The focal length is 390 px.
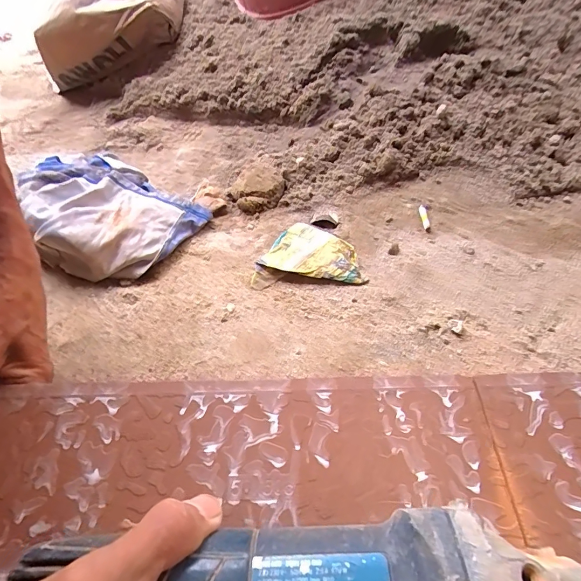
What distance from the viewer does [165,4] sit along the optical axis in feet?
2.70

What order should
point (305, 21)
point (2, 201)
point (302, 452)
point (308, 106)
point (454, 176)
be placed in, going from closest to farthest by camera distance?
point (302, 452), point (2, 201), point (454, 176), point (308, 106), point (305, 21)

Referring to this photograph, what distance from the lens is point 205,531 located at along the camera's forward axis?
175mm

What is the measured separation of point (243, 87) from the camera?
0.75 metres

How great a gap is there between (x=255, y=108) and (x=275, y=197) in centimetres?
26.6

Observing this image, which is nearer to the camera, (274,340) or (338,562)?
(338,562)

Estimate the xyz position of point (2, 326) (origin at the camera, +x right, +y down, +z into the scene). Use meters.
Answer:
(-0.223, 0.028, 0.304)

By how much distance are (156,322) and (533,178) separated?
22.93 inches

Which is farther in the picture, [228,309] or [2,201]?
[228,309]

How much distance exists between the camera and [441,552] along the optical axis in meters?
0.15

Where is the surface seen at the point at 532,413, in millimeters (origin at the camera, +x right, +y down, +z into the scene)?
(177, 89, 286)

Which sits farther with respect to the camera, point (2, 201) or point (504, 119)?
point (504, 119)

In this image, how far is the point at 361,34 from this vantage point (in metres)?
0.72

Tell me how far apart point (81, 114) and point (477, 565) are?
105.8 centimetres

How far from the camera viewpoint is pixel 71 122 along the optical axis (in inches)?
34.66

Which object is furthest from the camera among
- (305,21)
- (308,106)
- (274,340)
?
(305,21)

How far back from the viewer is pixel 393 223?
56.2 cm

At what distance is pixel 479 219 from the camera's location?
566mm

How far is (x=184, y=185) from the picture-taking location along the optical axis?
679 millimetres

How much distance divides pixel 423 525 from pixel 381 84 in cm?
67.8

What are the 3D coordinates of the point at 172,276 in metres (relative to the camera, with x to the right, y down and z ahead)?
(-0.148, -0.018, 0.493)

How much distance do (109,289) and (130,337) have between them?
0.08 m

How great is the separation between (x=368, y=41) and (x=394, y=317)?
55.9 cm
